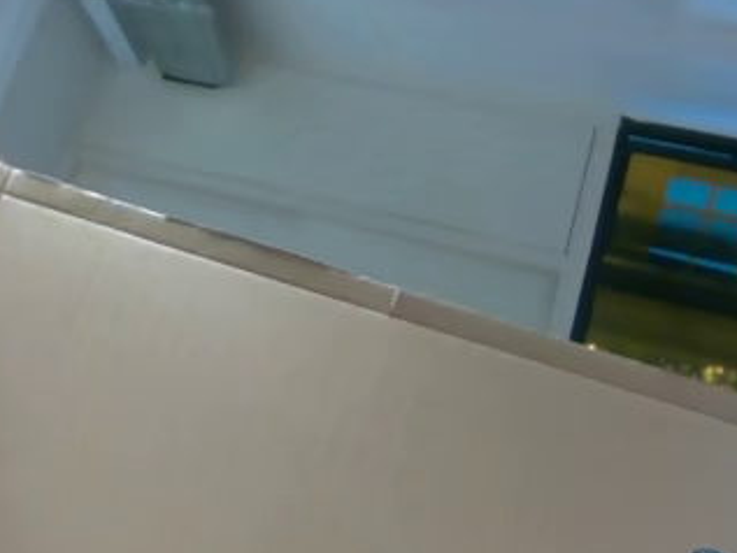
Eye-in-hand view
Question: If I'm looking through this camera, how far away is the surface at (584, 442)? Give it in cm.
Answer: Somewhere near 79.9 centimeters.

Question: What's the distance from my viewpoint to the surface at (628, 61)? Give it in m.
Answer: Around 2.532 meters.

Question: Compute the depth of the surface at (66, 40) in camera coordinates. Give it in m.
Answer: 2.671 meters from the camera.

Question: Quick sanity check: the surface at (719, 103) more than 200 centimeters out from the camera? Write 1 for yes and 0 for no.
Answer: 1

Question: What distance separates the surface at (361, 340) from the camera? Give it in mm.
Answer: Close to 824 millimeters.

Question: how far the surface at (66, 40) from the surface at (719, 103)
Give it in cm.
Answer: Roughly 222.5 centimeters.

